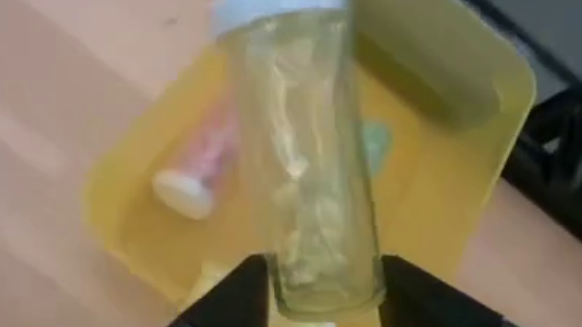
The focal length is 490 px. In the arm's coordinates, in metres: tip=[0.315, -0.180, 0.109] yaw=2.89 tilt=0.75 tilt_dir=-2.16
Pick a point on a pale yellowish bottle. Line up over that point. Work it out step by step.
Pale yellowish bottle: pixel (297, 149)
Where the gripper would land: (319, 290)
Error right in the image ≈ -0.012 m
Error up in the image ≈ 0.026 m
Image right, in the arm's axes = (cos(yaw), sin(yaw)) = (cos(2.89), sin(2.89)) = (-0.969, 0.249)
Image up, in the arm's axes = (-sin(yaw), cos(yaw)) = (-0.249, -0.969)
Move = error right × image right + error up × image up = -0.012 × (-0.969, 0.249) + 0.026 × (-0.249, -0.969) = (0.005, -0.028) m
New position = tip + move = (0.315, -0.180) + (0.005, -0.028) = (0.320, -0.208) m
Distance to move = √(0.005² + (-0.028)²) = 0.028 m
Lined up before the move (within 0.02 m)? 0.028 ≥ 0.02, so no
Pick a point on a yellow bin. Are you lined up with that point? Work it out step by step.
Yellow bin: pixel (456, 103)
Where the gripper would land: (319, 290)
Error right in the image ≈ 0.124 m
Error up in the image ≈ 0.126 m
Image right, in the arm's axes = (cos(yaw), sin(yaw)) = (cos(2.89), sin(2.89)) = (-0.969, 0.249)
Image up, in the arm's axes = (-sin(yaw), cos(yaw)) = (-0.249, -0.969)
Move = error right × image right + error up × image up = 0.124 × (-0.969, 0.249) + 0.126 × (-0.249, -0.969) = (-0.152, -0.091) m
New position = tip + move = (0.315, -0.180) + (-0.152, -0.091) = (0.163, -0.271) m
Distance to move = √((-0.152)² + (-0.091)²) = 0.177 m
Lined up (within 0.02 m)? 0.177 ≥ 0.02, so no
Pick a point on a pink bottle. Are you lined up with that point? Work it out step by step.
Pink bottle: pixel (200, 168)
Where the gripper would land: (319, 290)
Error right in the image ≈ -0.015 m
Error up in the image ≈ 0.066 m
Image right, in the arm's axes = (cos(yaw), sin(yaw)) = (cos(2.89), sin(2.89)) = (-0.969, 0.249)
Image up, in the arm's axes = (-sin(yaw), cos(yaw)) = (-0.249, -0.969)
Move = error right × image right + error up × image up = -0.015 × (-0.969, 0.249) + 0.066 × (-0.249, -0.969) = (-0.002, -0.068) m
New position = tip + move = (0.315, -0.180) + (-0.002, -0.068) = (0.313, -0.248) m
Distance to move = √((-0.002)² + (-0.068)²) = 0.068 m
Lined up (within 0.02 m)? 0.068 ≥ 0.02, so no
